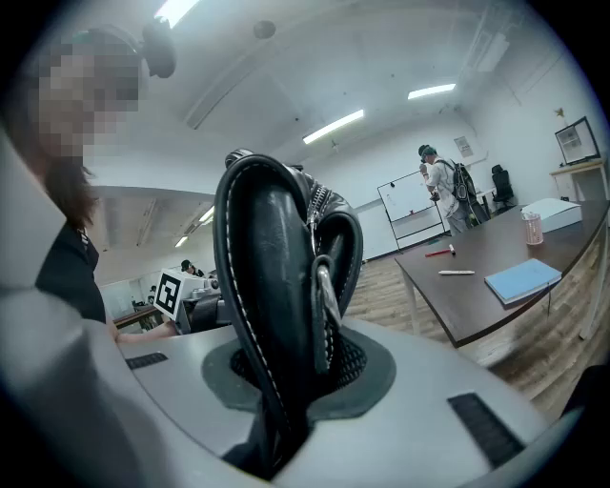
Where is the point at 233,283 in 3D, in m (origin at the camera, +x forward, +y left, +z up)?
(0.079, 0.041, -0.024)

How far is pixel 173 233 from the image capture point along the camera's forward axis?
14.269ft

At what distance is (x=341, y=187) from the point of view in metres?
3.567

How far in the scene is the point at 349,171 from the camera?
11.239ft

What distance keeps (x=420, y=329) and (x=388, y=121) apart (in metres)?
4.256

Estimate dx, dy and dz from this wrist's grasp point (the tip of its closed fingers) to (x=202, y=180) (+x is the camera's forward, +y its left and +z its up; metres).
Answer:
(1.602, 1.425, 0.927)

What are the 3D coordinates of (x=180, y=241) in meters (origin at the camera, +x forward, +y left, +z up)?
(4.385, 4.546, 0.019)

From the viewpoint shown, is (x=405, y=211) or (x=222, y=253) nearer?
(x=222, y=253)

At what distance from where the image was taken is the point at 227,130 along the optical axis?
2.039m

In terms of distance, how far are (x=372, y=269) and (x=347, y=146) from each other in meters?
3.196

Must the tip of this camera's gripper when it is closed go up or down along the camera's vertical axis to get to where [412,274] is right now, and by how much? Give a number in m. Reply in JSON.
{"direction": "down", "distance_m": 0.097}

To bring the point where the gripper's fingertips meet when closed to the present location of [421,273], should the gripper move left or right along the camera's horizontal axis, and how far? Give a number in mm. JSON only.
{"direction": "right", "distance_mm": 532}

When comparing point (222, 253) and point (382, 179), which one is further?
point (382, 179)

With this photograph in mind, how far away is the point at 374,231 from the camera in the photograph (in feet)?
11.113

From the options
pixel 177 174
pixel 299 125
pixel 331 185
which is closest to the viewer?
pixel 177 174

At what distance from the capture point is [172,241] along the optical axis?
447.2 cm

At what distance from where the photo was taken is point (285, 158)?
332.8 centimetres

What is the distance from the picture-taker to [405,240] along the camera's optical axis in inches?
120.06

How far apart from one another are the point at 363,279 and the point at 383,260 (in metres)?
1.020

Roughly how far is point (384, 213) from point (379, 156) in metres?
1.467

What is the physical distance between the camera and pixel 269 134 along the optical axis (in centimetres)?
250.8

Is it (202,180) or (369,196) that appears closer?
(202,180)

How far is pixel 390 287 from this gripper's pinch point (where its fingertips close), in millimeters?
2294

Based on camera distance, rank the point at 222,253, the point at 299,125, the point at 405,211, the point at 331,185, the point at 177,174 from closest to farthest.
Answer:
1. the point at 222,253
2. the point at 177,174
3. the point at 299,125
4. the point at 405,211
5. the point at 331,185

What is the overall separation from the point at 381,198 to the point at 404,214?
26.28 inches

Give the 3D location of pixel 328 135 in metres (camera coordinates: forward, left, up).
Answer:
(2.912, -0.582, 2.499)

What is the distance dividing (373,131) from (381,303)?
3935mm
